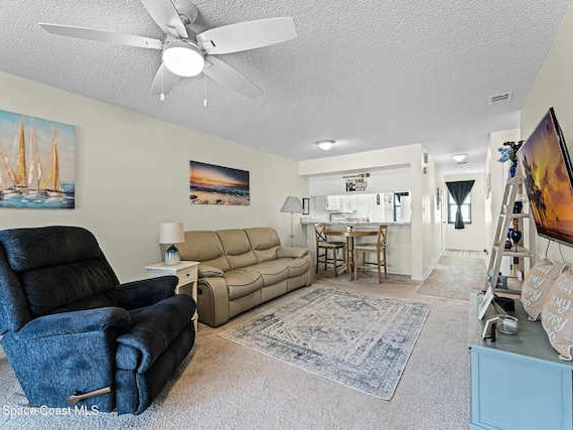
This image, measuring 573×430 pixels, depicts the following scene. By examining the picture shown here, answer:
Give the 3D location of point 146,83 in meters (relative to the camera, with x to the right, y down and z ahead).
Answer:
(-1.28, -1.20, 2.50)

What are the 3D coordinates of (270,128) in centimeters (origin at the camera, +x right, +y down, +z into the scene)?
(-22, -122, 386)

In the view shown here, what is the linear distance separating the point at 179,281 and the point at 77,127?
1.84 meters

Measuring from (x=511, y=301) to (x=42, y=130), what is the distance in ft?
13.6

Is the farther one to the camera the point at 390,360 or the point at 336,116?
the point at 336,116

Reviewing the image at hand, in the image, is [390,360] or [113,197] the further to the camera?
[113,197]

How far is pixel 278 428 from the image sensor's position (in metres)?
1.53

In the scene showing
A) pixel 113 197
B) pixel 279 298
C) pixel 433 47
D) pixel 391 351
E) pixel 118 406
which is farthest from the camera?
pixel 279 298

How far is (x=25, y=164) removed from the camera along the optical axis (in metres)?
2.37

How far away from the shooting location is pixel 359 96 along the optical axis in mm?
2799

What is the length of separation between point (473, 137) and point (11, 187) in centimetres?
566

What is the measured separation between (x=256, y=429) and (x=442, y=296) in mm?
3400

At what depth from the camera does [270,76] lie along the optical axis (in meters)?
2.39

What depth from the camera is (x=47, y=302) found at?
178 cm

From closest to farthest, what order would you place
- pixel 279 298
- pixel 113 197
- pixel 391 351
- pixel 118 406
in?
pixel 118 406, pixel 391 351, pixel 113 197, pixel 279 298

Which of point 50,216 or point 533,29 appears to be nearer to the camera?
point 533,29

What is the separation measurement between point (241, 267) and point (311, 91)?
8.22 feet

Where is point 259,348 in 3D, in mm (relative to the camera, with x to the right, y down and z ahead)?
(-238, 1178, 2420)

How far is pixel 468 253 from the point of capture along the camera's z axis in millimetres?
7953

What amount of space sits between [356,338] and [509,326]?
126cm

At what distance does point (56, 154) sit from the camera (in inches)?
101

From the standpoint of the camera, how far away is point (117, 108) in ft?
9.93

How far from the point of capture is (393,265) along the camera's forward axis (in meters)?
5.40
